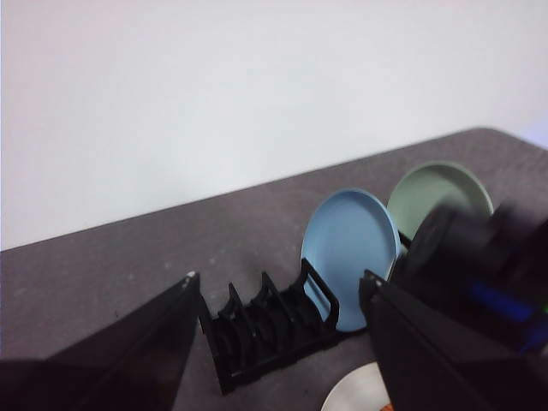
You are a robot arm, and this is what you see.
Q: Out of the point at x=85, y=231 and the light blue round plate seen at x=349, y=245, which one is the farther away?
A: point at x=85, y=231
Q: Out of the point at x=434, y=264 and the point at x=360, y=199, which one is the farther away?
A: point at x=360, y=199
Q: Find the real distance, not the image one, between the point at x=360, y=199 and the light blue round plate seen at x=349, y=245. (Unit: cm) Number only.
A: 7.1
